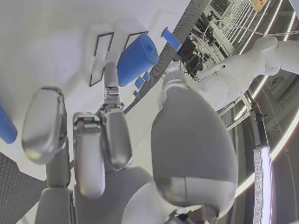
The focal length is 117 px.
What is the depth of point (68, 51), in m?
0.085
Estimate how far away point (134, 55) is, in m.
0.122
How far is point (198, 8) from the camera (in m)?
0.351
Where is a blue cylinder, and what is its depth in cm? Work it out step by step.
Pixel: (137, 59)
Opposite edges: (124, 50), (144, 72)
Size in the image = √((144 - 124)² + (72 - 50)²) = 30 px
Actual size ≈ 3.1 cm
Distance from the camera = focal length × actual size / size in the image = 117 × 3.1 / 30 = 12.1 cm
